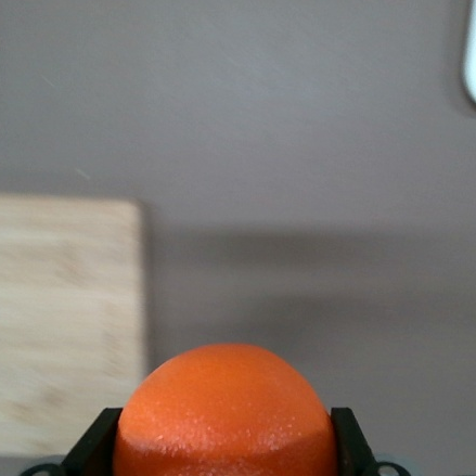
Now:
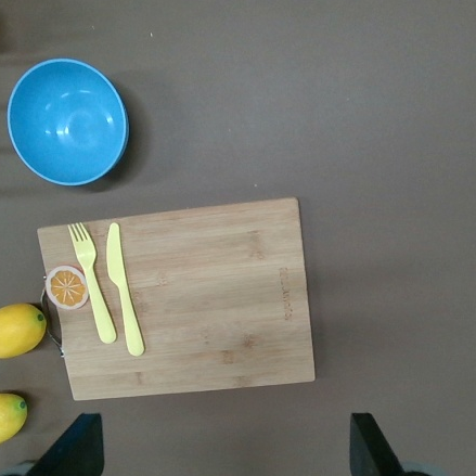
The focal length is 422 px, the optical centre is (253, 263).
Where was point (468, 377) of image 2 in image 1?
out of view
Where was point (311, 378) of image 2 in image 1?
hidden
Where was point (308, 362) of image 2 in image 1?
hidden
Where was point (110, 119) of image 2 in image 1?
out of view
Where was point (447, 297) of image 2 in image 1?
[342, 377]
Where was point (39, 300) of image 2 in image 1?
out of view
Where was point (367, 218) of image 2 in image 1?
[242, 249]
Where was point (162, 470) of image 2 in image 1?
out of view
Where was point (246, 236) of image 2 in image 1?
[56, 249]
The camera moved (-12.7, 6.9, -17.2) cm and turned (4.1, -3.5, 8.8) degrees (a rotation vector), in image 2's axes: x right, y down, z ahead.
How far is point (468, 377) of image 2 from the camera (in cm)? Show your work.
In image 1: out of view, so can't triangulate
Depth ≈ 54.7 cm
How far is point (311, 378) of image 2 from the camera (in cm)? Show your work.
In image 1: hidden, so can't triangulate
Depth ≈ 54.9 cm
